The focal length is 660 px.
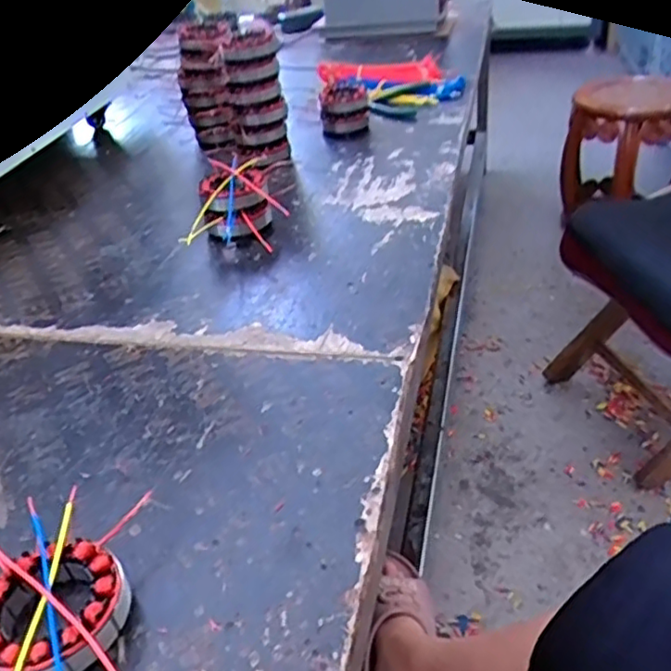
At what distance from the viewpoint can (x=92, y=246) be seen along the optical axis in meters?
0.874

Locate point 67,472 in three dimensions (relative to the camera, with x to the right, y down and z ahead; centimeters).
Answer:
(-21.2, 10.8, 51.9)

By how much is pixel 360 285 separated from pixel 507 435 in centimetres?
64.8

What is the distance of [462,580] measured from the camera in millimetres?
997

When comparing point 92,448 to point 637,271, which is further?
point 637,271

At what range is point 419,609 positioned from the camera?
742mm

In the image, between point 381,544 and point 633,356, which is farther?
point 633,356

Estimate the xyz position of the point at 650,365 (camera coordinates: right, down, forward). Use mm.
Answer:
(628, 60, 1309)

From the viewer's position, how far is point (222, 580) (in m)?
0.420

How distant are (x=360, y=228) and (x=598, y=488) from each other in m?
0.632

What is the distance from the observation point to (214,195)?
804 millimetres

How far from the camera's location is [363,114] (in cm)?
113.1

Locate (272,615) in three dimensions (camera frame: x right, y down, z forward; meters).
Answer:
(-0.038, 0.169, 0.396)

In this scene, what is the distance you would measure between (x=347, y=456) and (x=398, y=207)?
44.6 centimetres

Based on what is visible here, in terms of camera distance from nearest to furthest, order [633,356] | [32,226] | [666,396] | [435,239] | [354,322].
[354,322], [435,239], [32,226], [666,396], [633,356]

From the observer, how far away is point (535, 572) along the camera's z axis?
993 millimetres

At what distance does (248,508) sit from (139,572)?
8.2 cm

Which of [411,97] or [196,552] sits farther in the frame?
[411,97]

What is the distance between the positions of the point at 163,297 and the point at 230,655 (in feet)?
1.433

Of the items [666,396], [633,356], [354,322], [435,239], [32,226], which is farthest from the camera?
[633,356]

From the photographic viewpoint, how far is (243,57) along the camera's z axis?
3.192 ft

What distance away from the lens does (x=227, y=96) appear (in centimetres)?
99.1

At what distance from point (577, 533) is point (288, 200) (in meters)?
0.683
